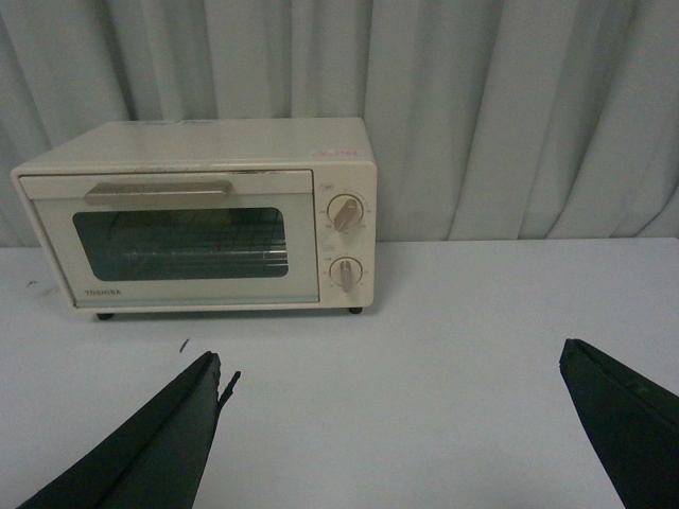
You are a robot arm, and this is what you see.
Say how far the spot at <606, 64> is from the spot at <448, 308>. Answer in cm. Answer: ~36.6 cm
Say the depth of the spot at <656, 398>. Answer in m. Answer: ~0.076 m
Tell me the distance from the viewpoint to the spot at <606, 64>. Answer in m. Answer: ~0.525 m
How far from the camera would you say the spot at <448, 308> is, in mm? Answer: ~555 mm
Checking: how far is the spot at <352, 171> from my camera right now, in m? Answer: ~0.400 m
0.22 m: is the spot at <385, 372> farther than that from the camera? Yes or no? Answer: Yes
